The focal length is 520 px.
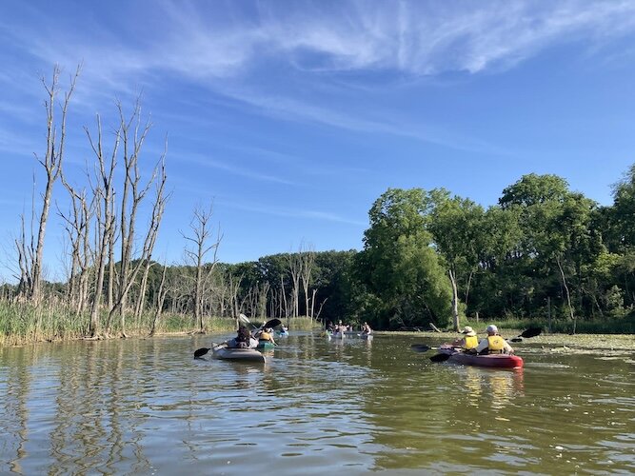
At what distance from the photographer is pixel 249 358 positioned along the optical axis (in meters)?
15.8

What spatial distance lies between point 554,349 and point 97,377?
54.6 feet

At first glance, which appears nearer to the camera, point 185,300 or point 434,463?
point 434,463

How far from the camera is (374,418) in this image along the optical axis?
7.64 meters

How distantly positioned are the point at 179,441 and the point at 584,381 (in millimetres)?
9427

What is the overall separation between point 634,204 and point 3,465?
131 ft

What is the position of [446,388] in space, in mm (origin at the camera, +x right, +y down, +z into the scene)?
(2606, 3059, 10602)

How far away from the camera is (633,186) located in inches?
1430

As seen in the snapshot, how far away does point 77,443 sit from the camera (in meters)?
5.99

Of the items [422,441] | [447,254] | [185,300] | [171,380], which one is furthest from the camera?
[185,300]

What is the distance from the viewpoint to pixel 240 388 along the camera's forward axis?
1062 cm

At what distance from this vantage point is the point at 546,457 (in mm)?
5598

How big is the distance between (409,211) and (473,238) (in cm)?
610

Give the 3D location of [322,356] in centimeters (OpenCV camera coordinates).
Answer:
(17, 426, 1878)

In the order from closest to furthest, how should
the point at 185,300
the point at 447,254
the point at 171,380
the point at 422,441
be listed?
the point at 422,441 → the point at 171,380 → the point at 447,254 → the point at 185,300

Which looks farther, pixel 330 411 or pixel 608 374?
pixel 608 374

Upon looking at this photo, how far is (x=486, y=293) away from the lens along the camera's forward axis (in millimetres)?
46375

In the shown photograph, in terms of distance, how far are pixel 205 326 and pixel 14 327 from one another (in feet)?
66.5

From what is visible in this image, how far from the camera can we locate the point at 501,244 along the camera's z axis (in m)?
45.8

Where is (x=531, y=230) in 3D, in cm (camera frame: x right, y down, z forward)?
(1898, -63, 4634)

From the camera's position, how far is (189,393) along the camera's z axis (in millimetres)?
9758

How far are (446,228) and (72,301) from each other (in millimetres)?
31089

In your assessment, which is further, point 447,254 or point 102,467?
point 447,254
